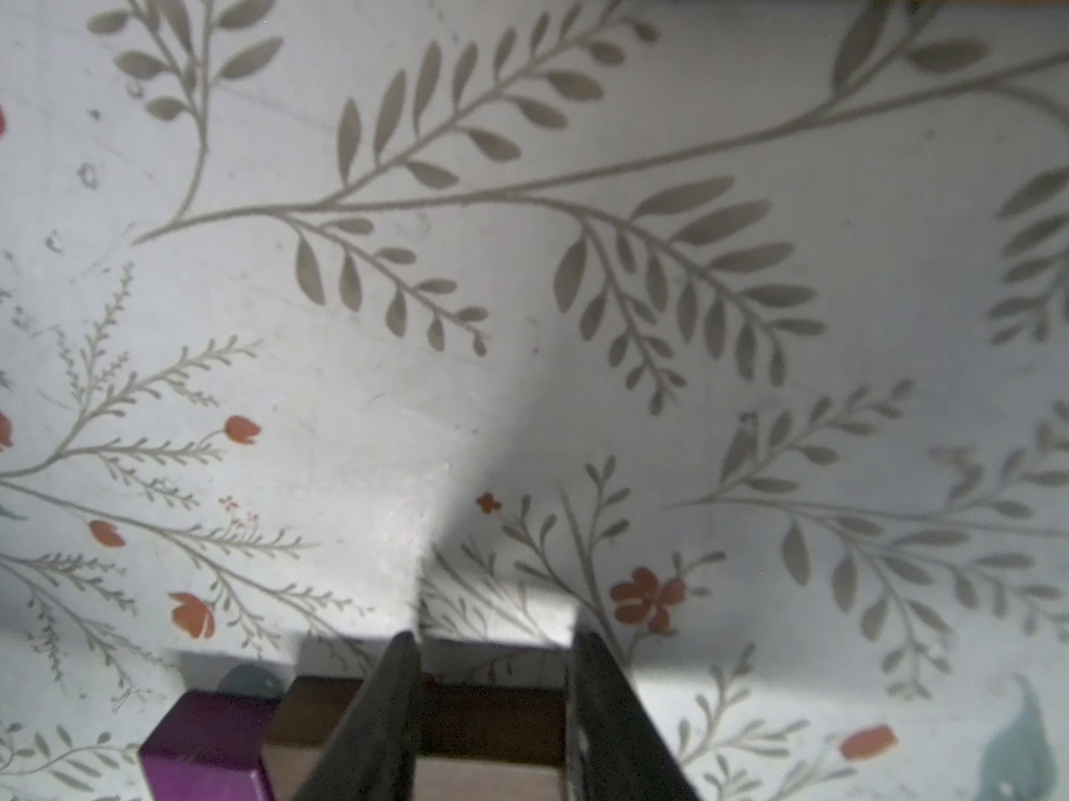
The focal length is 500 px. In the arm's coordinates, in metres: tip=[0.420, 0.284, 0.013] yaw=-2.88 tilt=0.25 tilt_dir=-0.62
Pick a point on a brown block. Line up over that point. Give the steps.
Brown block: at (488, 717)
Where the gripper would land: (507, 650)
Offset right in the picture ~ -0.003 m
Offset up in the picture ~ -0.010 m
Picture right, in the arm's axes = (cos(yaw), sin(yaw)) = (cos(-2.88), sin(-2.88)) = (-0.966, -0.259)
Picture up, in the arm's axes = (-sin(yaw), cos(yaw)) = (0.259, -0.966)
Move = offset right * picture right + offset up * picture up = -0.003 * (-0.966, -0.259) + (-0.010) * (0.259, -0.966) = (0.000, 0.010) m
Target = tip + move = (0.420, 0.284) + (0.000, 0.010) = (0.420, 0.294) m
Distance to move = sqrt(0.000**2 + 0.010**2) = 0.010 m
Lined up to begin with (within 0.02 m)? 0.010 < 0.02, so yes
